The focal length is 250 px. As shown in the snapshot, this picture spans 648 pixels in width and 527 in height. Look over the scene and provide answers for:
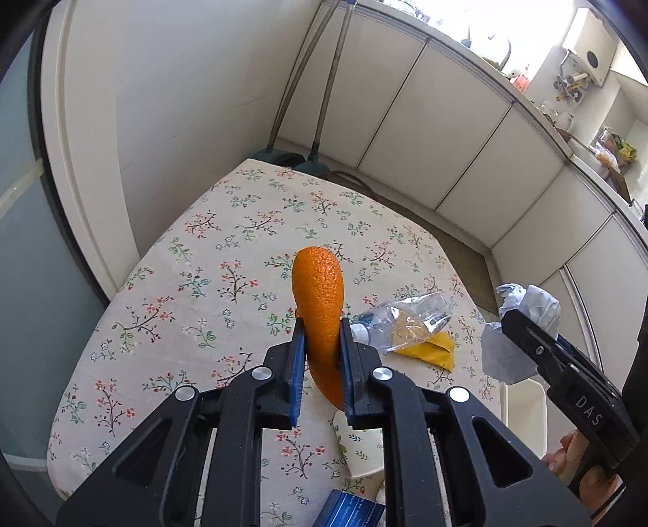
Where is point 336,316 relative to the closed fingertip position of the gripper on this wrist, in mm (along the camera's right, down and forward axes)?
(6, -12, -24)

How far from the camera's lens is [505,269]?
37.23 inches

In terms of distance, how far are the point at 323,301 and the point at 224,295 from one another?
211 mm

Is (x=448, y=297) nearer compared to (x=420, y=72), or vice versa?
(x=448, y=297)

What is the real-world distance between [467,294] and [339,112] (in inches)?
30.63

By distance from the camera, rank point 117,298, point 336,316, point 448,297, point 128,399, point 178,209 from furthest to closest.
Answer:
1. point 178,209
2. point 448,297
3. point 117,298
4. point 128,399
5. point 336,316

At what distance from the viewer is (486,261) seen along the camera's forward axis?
1142mm

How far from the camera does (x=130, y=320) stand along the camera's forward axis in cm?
21.1

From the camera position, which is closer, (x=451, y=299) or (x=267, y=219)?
(x=267, y=219)

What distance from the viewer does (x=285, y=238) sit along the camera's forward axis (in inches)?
14.38

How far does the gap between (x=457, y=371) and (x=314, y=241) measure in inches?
12.26

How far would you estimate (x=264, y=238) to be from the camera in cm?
35.1

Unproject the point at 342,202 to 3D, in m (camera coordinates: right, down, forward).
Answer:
(0.035, -0.116, 0.456)

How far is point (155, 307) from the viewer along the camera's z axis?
0.766ft

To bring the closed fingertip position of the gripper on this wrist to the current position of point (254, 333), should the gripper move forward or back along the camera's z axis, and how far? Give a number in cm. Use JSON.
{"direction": "forward", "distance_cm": 13.7}

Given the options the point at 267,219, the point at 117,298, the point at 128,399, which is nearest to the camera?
the point at 128,399

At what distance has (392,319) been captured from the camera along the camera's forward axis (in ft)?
1.041

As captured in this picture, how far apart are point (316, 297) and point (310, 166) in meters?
0.760

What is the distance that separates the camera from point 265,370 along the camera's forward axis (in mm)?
76

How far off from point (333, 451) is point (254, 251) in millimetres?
270

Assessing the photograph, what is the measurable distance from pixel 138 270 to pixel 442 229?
120.8 cm

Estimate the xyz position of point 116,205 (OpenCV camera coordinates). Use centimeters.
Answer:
(-22.3, -6.4, 19.4)

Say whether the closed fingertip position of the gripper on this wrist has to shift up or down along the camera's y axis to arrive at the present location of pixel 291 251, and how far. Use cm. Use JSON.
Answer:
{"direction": "up", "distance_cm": 5.5}

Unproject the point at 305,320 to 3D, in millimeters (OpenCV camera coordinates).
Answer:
(-8, 24, 106)

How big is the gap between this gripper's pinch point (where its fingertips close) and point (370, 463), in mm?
176

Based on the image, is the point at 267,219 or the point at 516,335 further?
the point at 267,219

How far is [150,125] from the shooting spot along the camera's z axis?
29.6cm
